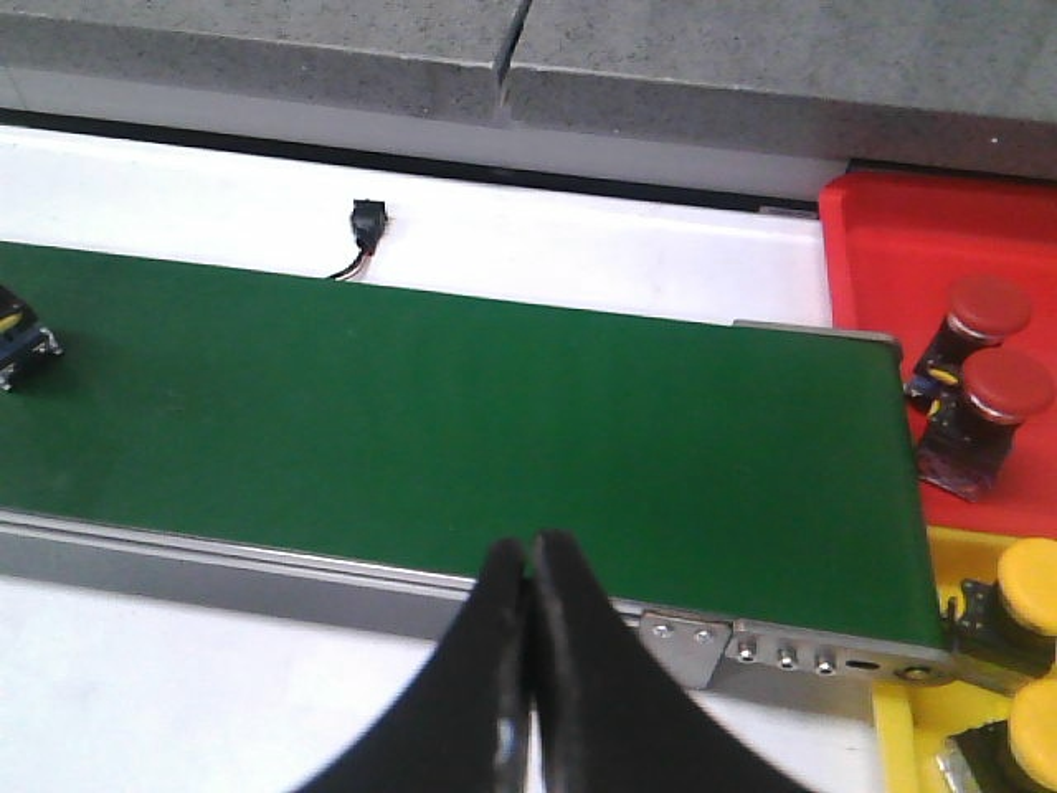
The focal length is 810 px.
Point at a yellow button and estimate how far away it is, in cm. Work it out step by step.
Position in the image: (1029, 560)
Opposite edges: (1027, 539), (1027, 628)
Size in pixels = 628 - 539 = 89 px
Physical size ≈ 3.4 cm
Depth = focal length × physical size / size in pixels = 810 × 3.4 / 89 = 30.9 cm
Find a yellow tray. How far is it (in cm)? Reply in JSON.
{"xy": [915, 719], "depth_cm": 34.4}
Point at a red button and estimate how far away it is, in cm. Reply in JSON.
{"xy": [993, 306], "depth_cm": 38.8}
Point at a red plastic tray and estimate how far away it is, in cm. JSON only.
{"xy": [904, 235], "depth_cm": 52.5}
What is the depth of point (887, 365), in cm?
37.6
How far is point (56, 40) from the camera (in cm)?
53.5
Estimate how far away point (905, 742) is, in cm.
31.5
